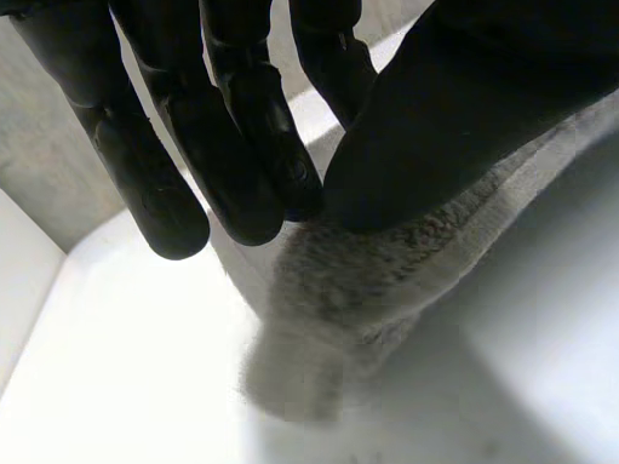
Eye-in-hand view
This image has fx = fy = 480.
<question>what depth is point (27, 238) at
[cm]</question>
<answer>60.4cm.</answer>
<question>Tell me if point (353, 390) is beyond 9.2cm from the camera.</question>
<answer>Yes.</answer>
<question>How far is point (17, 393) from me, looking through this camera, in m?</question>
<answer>0.392m.</answer>
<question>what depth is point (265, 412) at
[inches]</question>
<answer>8.5in.</answer>
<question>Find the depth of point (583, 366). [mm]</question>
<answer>155mm.</answer>
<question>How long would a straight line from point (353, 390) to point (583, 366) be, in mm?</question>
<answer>87mm.</answer>
